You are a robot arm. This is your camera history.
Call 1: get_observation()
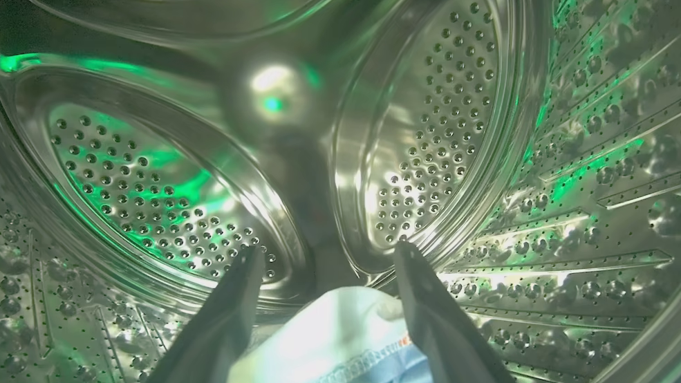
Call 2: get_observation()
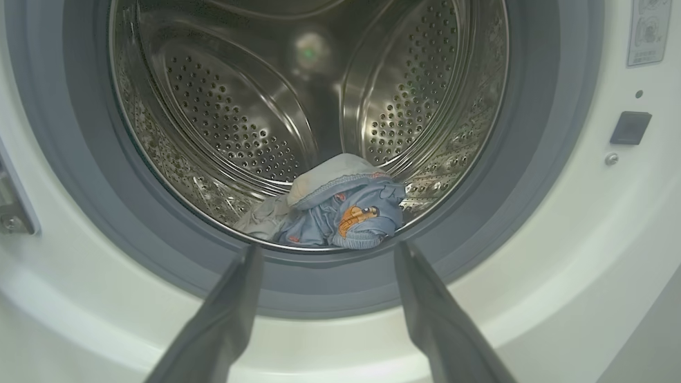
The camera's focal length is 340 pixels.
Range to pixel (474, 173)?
approximately 274 millimetres

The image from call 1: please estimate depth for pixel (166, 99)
approximately 309 millimetres

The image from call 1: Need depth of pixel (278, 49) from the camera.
approximately 304 millimetres

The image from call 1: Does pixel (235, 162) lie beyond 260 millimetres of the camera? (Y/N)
Y

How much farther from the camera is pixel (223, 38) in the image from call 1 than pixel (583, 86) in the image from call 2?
96 millimetres

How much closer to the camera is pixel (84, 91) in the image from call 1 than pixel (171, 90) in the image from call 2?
228 millimetres

